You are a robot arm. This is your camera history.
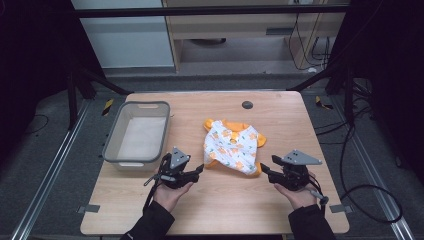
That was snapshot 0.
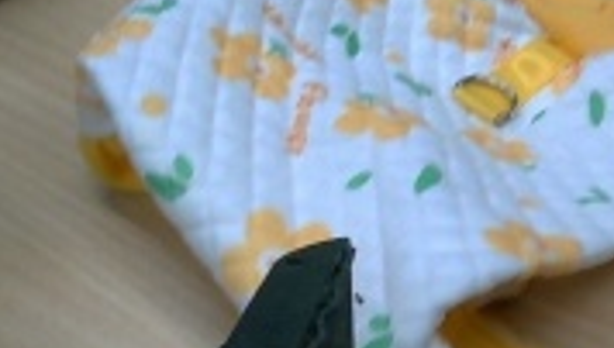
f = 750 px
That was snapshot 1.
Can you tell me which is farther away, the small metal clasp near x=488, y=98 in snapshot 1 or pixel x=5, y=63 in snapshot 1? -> pixel x=5, y=63 in snapshot 1
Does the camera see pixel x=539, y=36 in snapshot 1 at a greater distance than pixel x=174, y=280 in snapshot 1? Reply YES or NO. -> YES
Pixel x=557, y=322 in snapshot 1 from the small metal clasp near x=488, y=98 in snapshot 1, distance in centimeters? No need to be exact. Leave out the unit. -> 9
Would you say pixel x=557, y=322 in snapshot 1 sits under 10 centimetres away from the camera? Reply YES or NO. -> NO
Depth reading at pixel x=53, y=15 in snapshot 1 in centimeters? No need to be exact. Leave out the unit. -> 39
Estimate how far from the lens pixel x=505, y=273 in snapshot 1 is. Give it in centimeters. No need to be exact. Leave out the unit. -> 17
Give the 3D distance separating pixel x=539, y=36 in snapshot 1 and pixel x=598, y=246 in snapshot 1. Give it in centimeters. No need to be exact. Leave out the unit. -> 13
